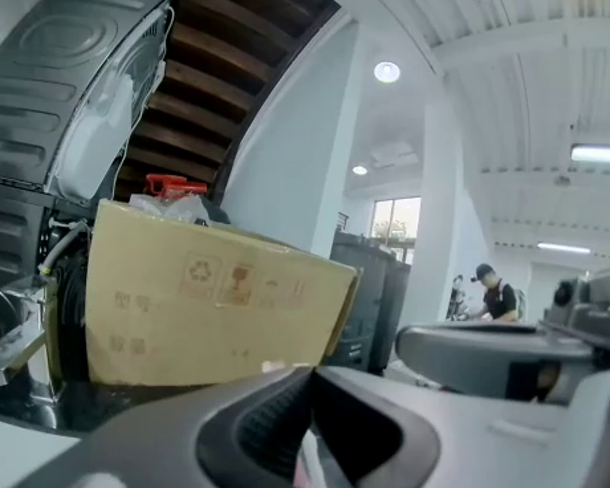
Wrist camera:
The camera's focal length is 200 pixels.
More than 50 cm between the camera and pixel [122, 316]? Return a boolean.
False
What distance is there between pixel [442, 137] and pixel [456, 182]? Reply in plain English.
The 3D distance between pixel [442, 137] and pixel [456, 182] comes to 41.6 cm.
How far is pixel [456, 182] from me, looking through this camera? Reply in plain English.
Pixel [456, 182] sits 113.2 cm from the camera.
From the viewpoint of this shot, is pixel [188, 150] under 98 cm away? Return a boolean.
False
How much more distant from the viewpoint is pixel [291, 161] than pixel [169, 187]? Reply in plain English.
Taking pixel [169, 187] as the reference, pixel [291, 161] is farther away by 59.0 cm.
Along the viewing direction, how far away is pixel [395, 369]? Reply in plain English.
Measured from the camera, pixel [395, 369] is 64.0 cm away.
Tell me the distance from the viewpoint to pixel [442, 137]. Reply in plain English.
The depth at pixel [442, 137] is 126.1 cm.
